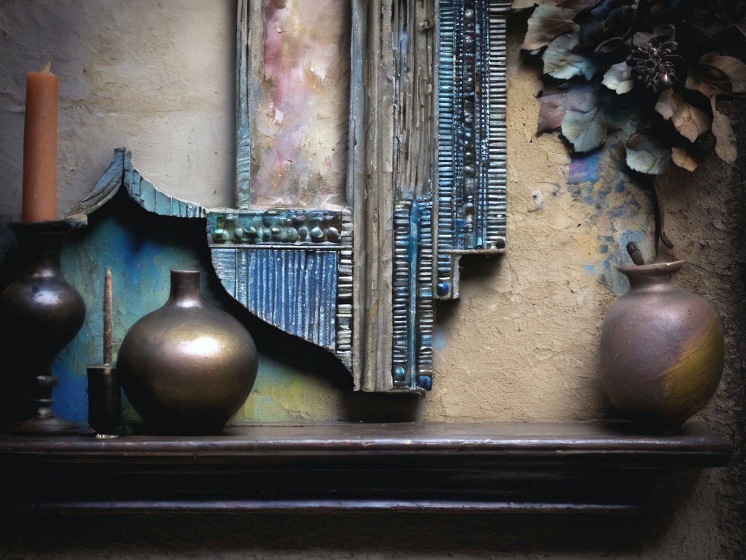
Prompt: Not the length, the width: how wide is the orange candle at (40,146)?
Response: Looks like 3.4 cm.

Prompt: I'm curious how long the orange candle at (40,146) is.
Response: I'd guess 17.2 cm.

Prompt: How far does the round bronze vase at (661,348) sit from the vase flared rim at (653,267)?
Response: About 9.3 cm apart.

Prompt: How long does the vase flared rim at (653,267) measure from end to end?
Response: About 7.5 cm, I think.

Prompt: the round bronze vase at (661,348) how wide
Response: I'd put it at 13.1 cm.

